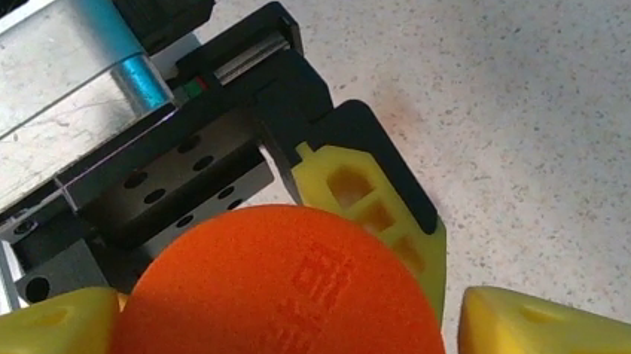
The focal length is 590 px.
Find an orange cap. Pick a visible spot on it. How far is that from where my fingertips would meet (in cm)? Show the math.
Where the fingertips would meet: at (290, 315), depth: about 9.3 cm
Orange cap: at (277, 330), depth: about 8.2 cm
Ahead = object depth - fingertip depth = 8.2 - 9.3 = -1.1 cm
Right of the fingertips: about -0.2 cm
Down from the fingertips: about -0.2 cm
Distance = sqrt(ahead^2 + right^2 + down^2) = sqrt((-1.1)^2 + (-0.2)^2 + (-0.2)^2) = 1.1 cm
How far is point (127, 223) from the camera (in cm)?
16.1
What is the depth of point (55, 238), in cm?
14.9
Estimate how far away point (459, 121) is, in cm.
43.8
